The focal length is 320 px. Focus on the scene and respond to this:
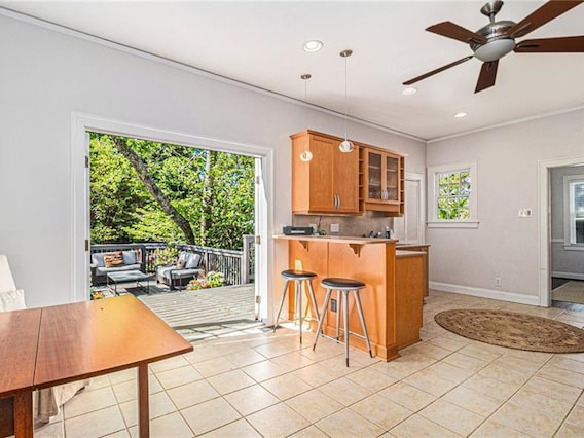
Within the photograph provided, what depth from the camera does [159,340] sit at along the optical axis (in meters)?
1.30

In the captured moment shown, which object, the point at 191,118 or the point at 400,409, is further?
the point at 191,118

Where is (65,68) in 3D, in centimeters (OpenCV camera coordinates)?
(-192, -127, 260)

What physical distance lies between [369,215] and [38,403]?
15.2ft

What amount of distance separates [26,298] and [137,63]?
2279mm

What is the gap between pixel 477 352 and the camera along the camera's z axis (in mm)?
3192

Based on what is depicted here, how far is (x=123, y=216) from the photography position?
27.4 feet

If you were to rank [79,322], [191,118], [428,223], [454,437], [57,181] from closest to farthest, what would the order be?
[79,322]
[454,437]
[57,181]
[191,118]
[428,223]

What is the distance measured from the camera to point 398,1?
2352mm

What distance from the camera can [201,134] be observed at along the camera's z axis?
3.35 m

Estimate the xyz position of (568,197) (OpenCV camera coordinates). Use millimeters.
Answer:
(6108, -467, 7266)

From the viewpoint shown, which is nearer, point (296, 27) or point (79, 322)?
point (79, 322)

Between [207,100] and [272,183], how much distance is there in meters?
1.22

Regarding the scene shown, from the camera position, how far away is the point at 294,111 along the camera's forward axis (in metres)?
4.24

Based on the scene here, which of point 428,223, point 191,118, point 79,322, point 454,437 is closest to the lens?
point 79,322

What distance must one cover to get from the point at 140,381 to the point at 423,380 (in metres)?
2.21

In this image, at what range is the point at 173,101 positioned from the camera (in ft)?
10.4

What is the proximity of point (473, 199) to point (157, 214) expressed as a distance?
7218 mm

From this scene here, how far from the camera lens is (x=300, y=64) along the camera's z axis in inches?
129

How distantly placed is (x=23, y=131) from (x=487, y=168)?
20.7ft

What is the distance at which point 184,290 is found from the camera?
631 centimetres

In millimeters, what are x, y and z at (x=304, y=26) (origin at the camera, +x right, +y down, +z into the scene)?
(102, -1597, 2626)

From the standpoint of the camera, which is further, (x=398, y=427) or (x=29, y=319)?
(x=398, y=427)
